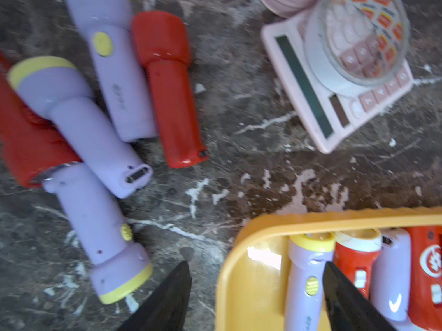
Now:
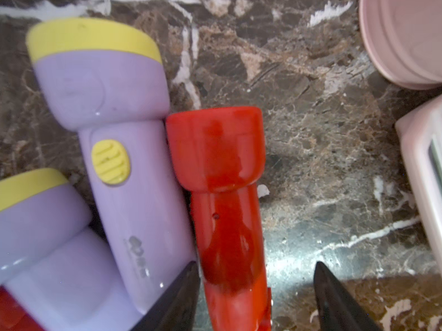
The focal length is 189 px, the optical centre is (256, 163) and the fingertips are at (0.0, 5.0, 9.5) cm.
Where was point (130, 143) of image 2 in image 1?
[112, 36]
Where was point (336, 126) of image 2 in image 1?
[244, 44]
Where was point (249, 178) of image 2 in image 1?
[178, 56]
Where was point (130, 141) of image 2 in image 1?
[112, 35]
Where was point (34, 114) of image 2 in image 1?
[62, 41]
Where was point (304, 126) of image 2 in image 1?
[223, 45]
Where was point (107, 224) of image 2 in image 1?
[101, 79]
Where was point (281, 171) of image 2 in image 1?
[210, 74]
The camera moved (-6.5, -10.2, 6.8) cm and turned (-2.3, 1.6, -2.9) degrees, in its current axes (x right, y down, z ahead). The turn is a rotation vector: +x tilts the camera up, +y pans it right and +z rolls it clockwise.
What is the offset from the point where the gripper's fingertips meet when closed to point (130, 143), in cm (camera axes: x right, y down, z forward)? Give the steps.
Same point in image 1: (112, 36)
Lens distortion: small, but non-square pixels can throw off triangulation
Depth by eye ≈ 7.6 cm
Right of the camera = (x - centre x) * depth / focal length = (130 - 256) * 7.6 / 189 = -5.1 cm
Down from the camera = (y - centre y) * depth / focal length = (143 - 163) * 7.6 / 189 = -0.8 cm
Offset = (right, down, depth) - fingertips = (-5.1, -0.8, 7.6) - (0.0, 5.0, 9.5) = (-5.1, -5.8, -1.9) cm
Between the fingers? no
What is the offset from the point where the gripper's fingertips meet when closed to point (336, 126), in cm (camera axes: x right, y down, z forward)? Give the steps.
Same point in image 1: (244, 44)
Lens distortion: small, but non-square pixels can throw off triangulation
Depth by eye ≈ 12.4 cm
Right of the camera = (x - centre x) * depth / focal length = (336 - 256) * 12.4 / 189 = 5.2 cm
Down from the camera = (y - centre y) * depth / focal length = (126 - 163) * 12.4 / 189 = -2.4 cm
Offset = (right, down, depth) - fingertips = (5.2, -2.4, 12.4) - (0.0, 5.0, 9.5) = (5.2, -7.4, 2.9) cm
Between the fingers? no
